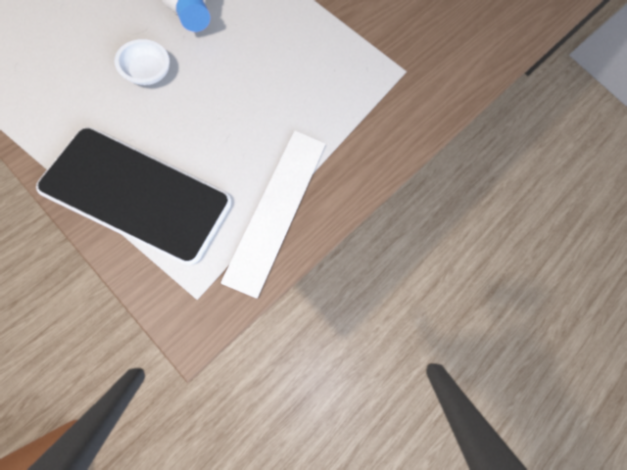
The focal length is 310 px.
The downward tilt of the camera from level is 74°.
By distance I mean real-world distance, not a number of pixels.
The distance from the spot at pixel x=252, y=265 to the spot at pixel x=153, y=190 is 11cm.
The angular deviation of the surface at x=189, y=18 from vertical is 0°.
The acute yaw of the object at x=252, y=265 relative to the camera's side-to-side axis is 68°.
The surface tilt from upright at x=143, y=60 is 89°.
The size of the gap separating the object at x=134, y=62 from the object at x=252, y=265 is 14cm.
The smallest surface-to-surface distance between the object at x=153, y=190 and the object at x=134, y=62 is 6cm.
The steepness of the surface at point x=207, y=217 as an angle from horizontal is 0°.
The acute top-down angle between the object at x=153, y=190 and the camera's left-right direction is 25°.
